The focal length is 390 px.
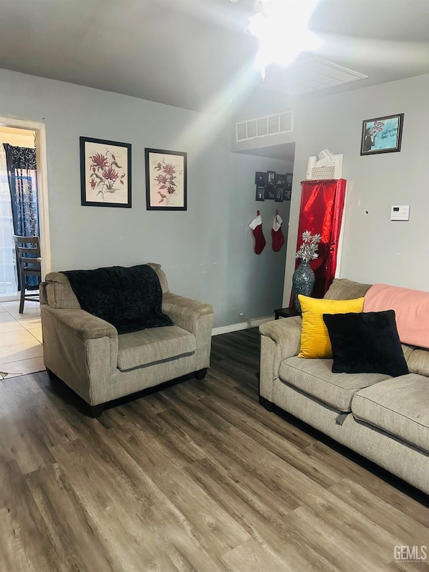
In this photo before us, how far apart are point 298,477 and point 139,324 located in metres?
1.61

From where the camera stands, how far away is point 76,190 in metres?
3.29

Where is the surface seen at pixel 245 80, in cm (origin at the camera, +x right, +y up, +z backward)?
(24, 158, -297)

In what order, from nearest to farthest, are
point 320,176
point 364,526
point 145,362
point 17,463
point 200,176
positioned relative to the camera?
point 364,526, point 17,463, point 145,362, point 320,176, point 200,176

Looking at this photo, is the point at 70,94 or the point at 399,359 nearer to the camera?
the point at 399,359

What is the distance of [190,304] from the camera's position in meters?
3.16

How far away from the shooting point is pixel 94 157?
131 inches

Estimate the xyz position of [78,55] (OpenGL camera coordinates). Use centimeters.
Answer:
(-91, 153, -256)

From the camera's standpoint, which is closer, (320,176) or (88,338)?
(88,338)

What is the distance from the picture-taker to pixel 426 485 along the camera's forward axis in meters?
1.82

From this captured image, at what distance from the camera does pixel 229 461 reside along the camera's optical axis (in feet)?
7.09

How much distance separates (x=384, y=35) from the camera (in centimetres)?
213

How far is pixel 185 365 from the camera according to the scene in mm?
3014

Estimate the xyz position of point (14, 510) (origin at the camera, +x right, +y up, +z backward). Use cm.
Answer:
(-91, -102, -176)

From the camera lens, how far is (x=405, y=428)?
186cm

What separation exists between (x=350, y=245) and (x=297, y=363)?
1.23 metres

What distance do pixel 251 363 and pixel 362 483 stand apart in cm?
168

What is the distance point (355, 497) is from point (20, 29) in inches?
123

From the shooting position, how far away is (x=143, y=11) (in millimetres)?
1949

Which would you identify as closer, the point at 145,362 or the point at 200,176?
the point at 145,362

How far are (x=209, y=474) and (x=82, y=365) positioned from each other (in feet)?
3.51

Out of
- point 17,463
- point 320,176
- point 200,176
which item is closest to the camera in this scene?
point 17,463

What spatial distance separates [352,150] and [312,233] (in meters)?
0.72
